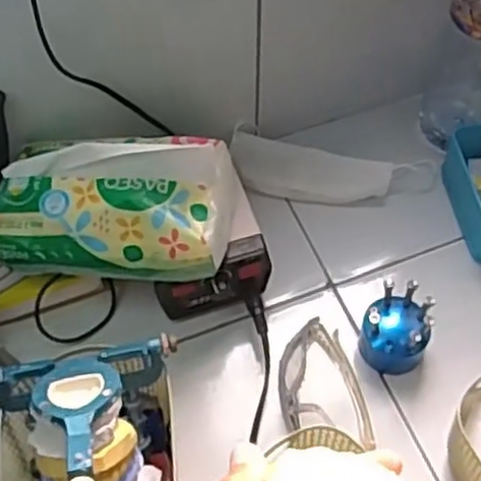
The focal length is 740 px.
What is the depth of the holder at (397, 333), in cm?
65.1
